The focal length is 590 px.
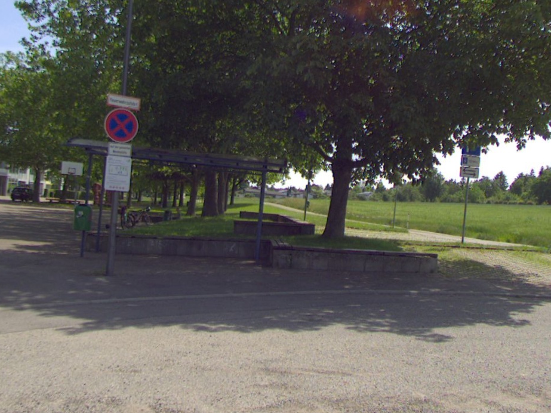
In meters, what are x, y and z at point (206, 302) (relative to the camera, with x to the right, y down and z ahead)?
(-1.04, 1.39, 8.89)

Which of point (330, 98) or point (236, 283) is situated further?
point (330, 98)

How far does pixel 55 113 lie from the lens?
22783 mm

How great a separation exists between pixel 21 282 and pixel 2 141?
171ft

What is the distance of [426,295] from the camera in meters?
10.4

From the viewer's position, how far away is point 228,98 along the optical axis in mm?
13563

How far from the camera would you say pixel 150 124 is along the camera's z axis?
510 inches

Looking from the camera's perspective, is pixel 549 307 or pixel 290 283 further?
pixel 290 283

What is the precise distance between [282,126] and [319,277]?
295 centimetres

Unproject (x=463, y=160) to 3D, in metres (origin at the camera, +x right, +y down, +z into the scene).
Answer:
(5.84, -1.36, 18.76)

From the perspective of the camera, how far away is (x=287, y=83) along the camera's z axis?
37.6 ft

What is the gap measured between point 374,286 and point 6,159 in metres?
53.6

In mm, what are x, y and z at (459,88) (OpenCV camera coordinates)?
(3432, -2125, 11299)

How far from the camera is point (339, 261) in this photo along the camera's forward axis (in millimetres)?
13018

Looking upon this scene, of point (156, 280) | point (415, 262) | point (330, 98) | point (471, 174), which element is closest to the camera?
point (156, 280)

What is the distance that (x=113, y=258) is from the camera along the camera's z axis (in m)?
13.5

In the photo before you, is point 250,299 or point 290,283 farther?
point 290,283

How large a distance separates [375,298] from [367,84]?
4.94 meters

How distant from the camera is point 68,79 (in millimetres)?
21708

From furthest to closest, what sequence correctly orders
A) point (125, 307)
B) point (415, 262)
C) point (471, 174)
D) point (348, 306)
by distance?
point (471, 174) > point (415, 262) > point (348, 306) > point (125, 307)

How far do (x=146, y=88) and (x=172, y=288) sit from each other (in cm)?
531

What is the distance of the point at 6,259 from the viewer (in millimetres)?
11870

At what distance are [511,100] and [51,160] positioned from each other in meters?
54.1
